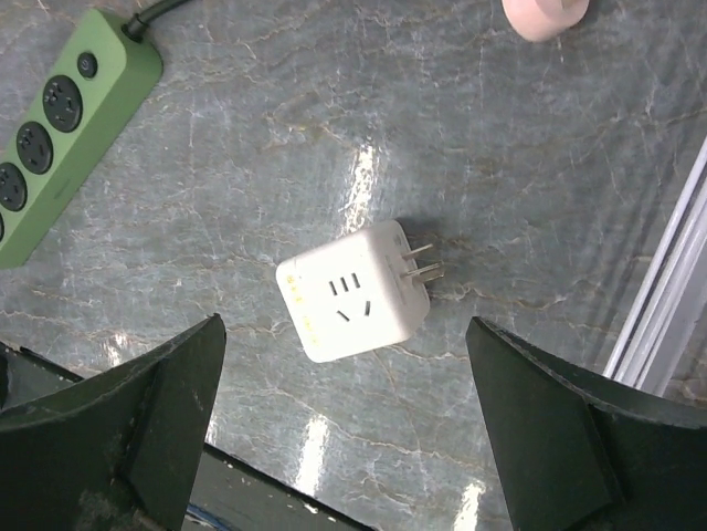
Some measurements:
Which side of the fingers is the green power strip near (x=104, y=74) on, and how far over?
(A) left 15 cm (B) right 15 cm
(A) left 15 cm

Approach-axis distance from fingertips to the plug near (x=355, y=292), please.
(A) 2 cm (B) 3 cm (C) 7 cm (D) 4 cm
(D) 4 cm

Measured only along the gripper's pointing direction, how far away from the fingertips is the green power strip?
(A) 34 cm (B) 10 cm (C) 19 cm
(C) 19 cm

